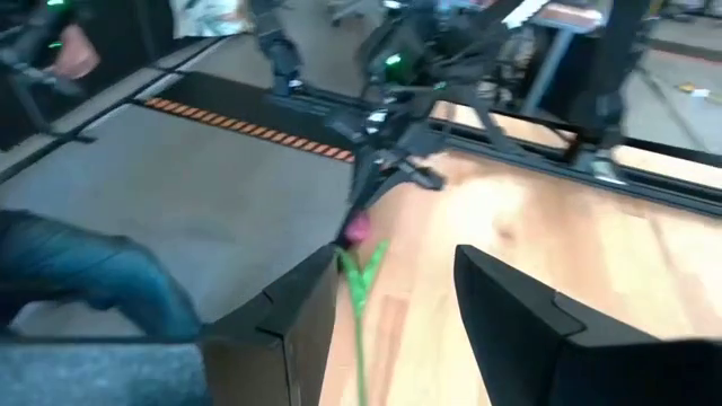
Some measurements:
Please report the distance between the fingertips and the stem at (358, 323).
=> about 36.3 cm
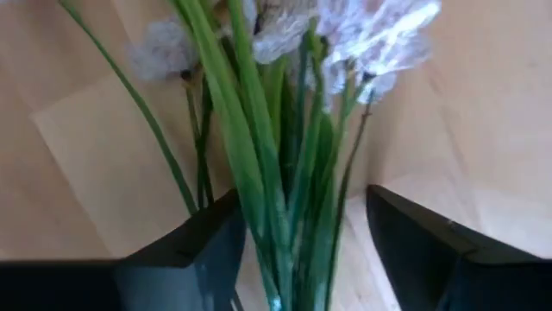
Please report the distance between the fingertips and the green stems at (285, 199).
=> about 1.9 cm
